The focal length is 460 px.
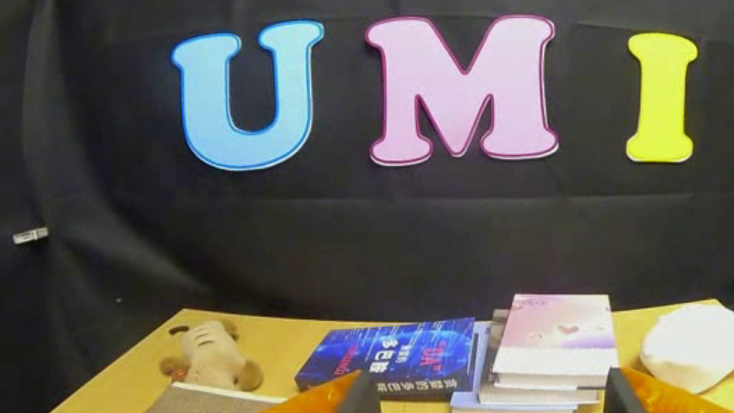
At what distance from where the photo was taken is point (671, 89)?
2.481 feet

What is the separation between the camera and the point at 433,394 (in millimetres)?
629

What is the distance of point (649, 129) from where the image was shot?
784 millimetres

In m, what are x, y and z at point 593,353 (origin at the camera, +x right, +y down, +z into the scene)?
(0.283, 0.227, 0.517)

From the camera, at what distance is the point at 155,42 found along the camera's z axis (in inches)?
37.16

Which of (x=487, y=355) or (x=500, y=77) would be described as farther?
(x=500, y=77)

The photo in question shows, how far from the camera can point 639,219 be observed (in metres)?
0.825

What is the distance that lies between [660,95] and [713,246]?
0.420 metres

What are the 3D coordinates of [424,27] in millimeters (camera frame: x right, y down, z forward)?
(95, -398, 824)

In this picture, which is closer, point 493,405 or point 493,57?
point 493,405

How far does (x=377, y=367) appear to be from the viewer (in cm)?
63.6

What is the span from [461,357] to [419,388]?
0.078 m

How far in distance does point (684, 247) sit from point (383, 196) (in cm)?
66.9

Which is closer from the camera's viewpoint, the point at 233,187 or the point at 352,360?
the point at 352,360

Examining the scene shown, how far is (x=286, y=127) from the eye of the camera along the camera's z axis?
91.6 centimetres

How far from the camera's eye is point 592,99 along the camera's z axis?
794 millimetres

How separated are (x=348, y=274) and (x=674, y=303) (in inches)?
29.16
